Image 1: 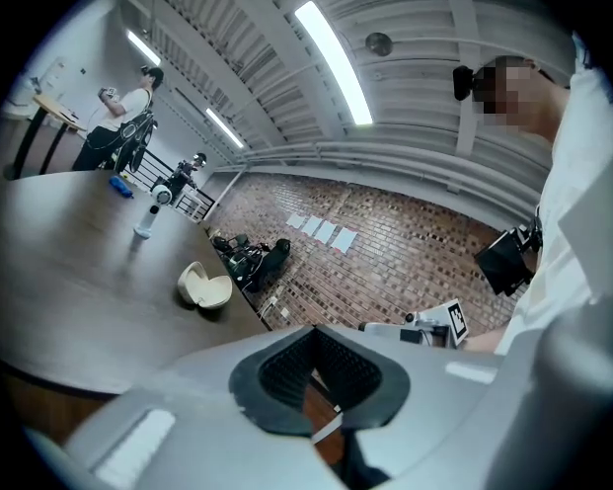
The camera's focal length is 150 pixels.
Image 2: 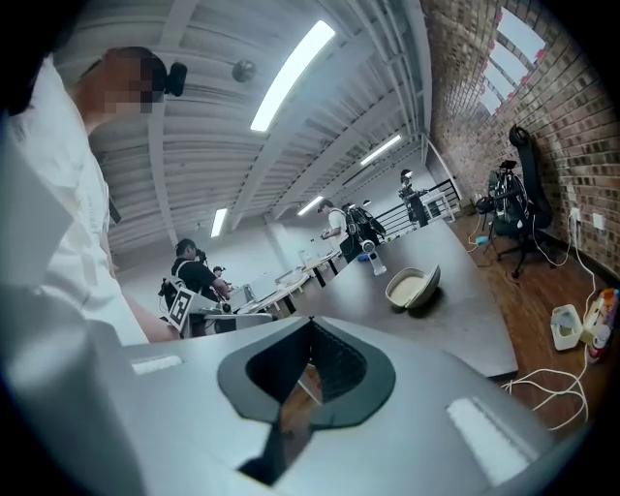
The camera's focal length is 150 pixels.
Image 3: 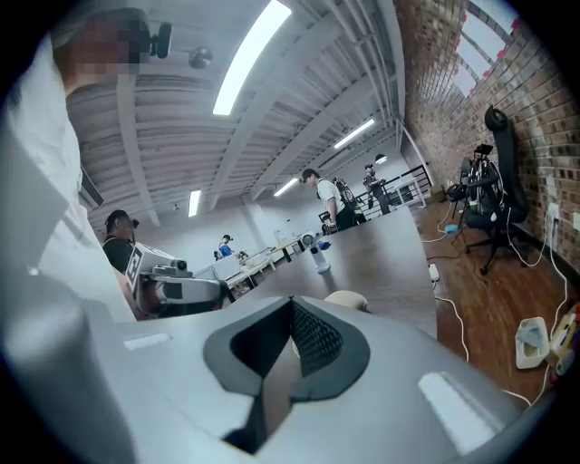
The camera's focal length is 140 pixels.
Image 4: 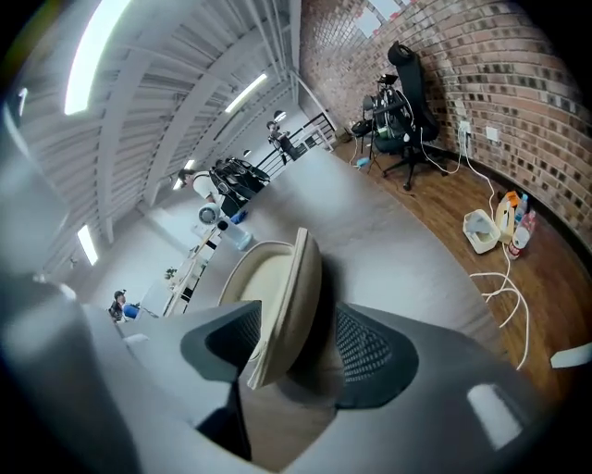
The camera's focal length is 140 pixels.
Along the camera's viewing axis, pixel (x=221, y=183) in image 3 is 9.9 feet out.
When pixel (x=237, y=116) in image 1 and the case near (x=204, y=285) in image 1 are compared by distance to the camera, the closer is the case near (x=204, y=285) in image 1.
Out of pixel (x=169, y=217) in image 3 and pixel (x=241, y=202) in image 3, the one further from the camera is pixel (x=241, y=202) in image 3.
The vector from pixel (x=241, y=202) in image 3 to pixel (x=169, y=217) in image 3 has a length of 8.1 feet.
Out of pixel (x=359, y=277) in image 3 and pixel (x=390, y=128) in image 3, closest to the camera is pixel (x=359, y=277) in image 3.
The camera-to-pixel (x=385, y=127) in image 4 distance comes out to 2.6 feet.
